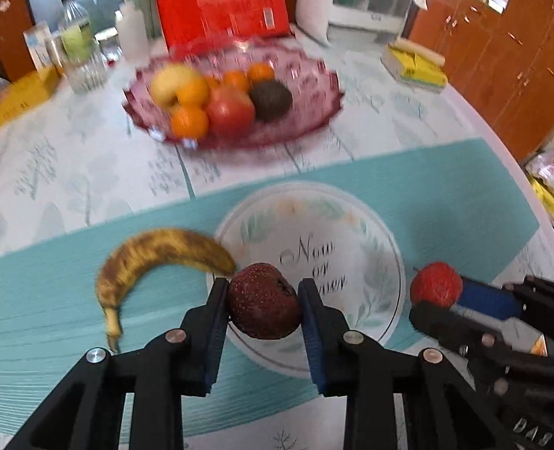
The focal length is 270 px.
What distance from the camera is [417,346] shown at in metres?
0.229

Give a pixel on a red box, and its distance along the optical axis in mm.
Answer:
[220,15], 385 mm

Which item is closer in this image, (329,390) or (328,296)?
(329,390)

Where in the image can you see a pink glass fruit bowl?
(314, 116)

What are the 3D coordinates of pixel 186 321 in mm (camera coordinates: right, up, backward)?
(-33, -35, -89)

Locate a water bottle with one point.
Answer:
(76,42)

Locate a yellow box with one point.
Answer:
(22, 96)

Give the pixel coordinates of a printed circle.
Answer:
(318, 255)

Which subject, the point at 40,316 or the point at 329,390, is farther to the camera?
the point at 40,316

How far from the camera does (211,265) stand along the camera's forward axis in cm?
22.8

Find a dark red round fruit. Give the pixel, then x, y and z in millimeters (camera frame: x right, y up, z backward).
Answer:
(264,301), at (-5, -30, -102)

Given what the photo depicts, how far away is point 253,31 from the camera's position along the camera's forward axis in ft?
1.463

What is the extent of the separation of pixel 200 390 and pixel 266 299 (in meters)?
0.045

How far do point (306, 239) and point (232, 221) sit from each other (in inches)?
3.09

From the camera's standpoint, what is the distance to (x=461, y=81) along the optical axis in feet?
4.725

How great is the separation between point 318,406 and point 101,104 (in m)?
0.520

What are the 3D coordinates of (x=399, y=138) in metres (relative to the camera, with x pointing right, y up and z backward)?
(0.197, 0.136, -0.380)

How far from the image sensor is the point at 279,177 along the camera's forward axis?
0.310 m

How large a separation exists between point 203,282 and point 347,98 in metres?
0.374

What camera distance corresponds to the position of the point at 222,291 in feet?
0.360

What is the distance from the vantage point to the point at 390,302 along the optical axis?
0.251 meters

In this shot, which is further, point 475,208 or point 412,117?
point 412,117

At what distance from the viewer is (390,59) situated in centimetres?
47.7
